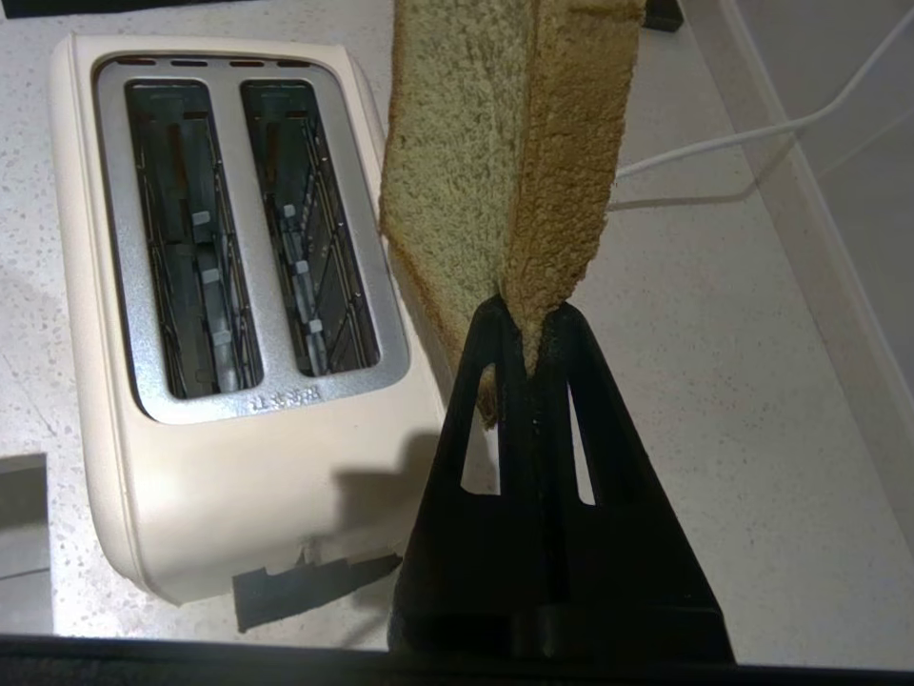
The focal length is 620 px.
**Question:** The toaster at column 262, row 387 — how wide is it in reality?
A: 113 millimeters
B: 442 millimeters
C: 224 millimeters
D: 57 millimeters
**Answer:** A

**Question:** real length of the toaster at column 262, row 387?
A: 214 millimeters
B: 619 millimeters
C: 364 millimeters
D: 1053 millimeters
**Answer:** A

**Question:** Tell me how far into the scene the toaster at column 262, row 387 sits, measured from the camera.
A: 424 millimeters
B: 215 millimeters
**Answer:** B

